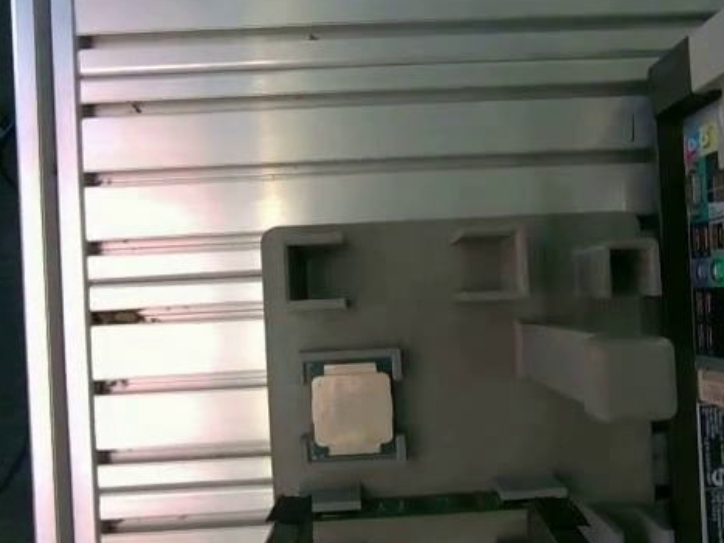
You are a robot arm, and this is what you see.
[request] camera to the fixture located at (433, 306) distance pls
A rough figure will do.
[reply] 345mm from the camera.
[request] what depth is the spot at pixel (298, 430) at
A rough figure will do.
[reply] Depth: 342mm.
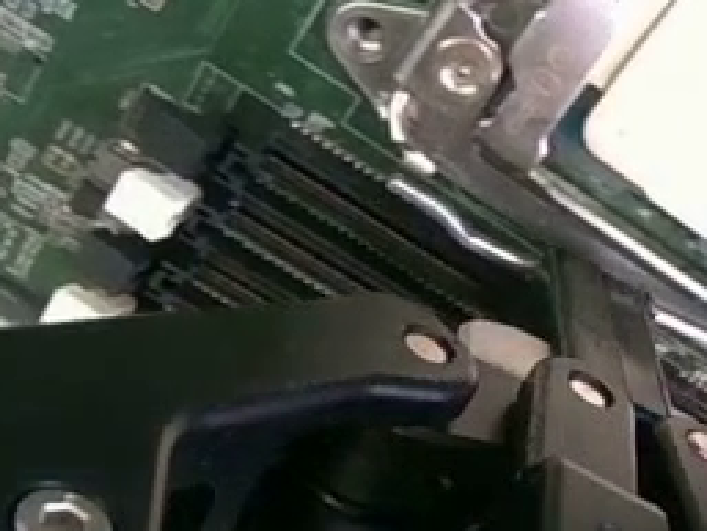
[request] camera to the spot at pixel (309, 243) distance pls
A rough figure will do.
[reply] 159mm from the camera.
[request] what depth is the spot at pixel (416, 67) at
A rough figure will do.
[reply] Depth: 146mm.
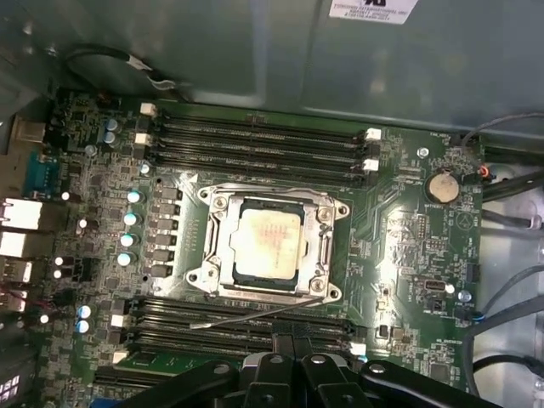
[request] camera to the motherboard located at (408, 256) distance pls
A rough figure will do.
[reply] 230mm from the camera.
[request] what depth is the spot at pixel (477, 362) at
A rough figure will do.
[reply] Depth: 229mm.
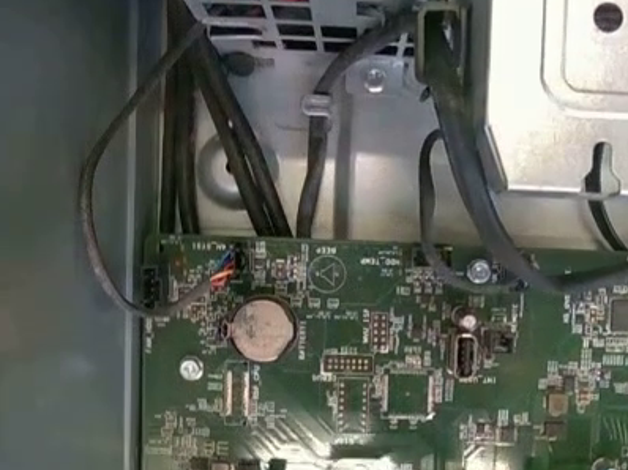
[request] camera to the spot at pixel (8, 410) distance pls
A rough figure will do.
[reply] 139mm from the camera.
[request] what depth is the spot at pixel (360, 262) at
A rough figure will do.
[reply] Depth: 210mm.
